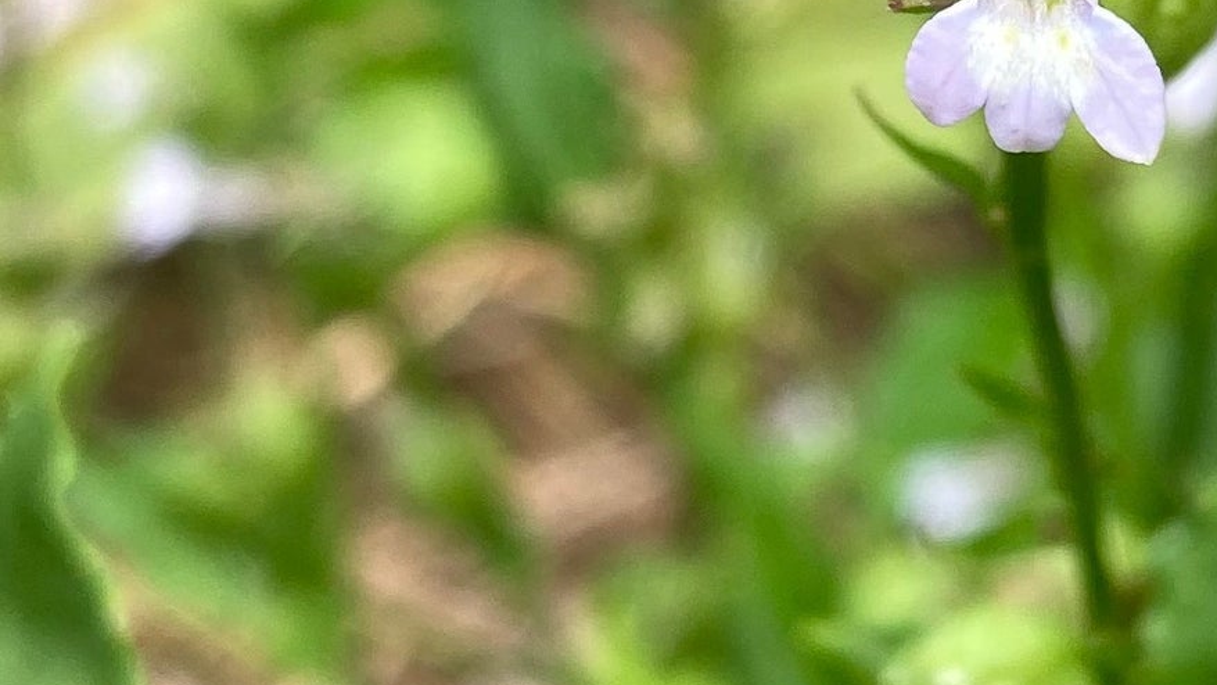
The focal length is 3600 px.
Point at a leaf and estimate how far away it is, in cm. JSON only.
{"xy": [516, 43], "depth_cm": 16.5}
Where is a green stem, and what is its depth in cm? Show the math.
Pixel: (1058, 387)
Endpoints: (1013, 154), (1110, 660)
Apparent size = √((1110 − 1013)² + (660 − 154)²) = 515 px
Physical size ≈ 1.6 cm
Depth = focal length × physical size ÷ apparent size = 3600 × 1.6 ÷ 515 = 11.2 cm
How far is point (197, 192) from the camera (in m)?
0.173
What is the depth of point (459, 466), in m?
0.171
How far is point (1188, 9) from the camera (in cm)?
11.3
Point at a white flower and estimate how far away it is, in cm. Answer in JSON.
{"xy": [1040, 35], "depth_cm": 10.3}
